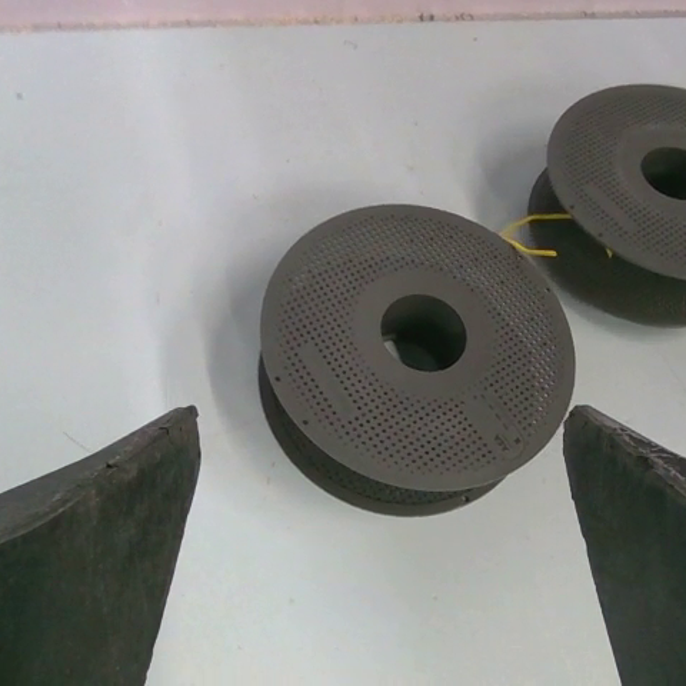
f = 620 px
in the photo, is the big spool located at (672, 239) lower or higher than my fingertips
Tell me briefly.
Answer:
The big spool located at (672, 239) is higher in the photo.
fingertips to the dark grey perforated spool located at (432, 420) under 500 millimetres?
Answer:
Yes
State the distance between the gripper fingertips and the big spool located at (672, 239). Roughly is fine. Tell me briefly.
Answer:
The big spool located at (672, 239) is located 355 millimetres from the end effector's fingertips.
